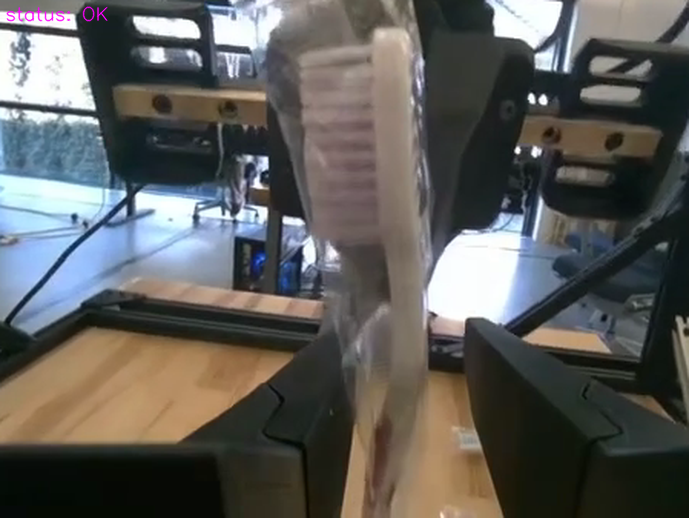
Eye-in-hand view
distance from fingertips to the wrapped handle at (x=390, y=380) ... 28 mm
